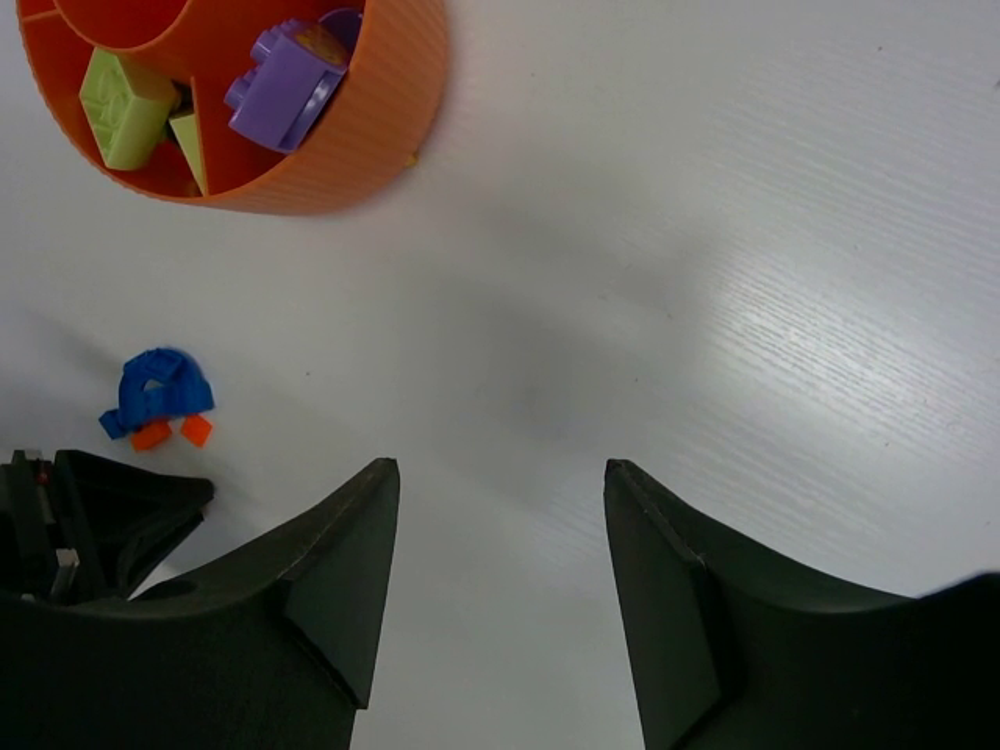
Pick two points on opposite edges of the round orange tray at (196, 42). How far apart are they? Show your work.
Actual span ≈ 14.9 cm
Edge pixels: (50, 107), (436, 107)
Span in the image = 436 - 50 = 386 px
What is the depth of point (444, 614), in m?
0.33
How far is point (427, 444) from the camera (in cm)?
31.6
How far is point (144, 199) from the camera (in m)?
0.34
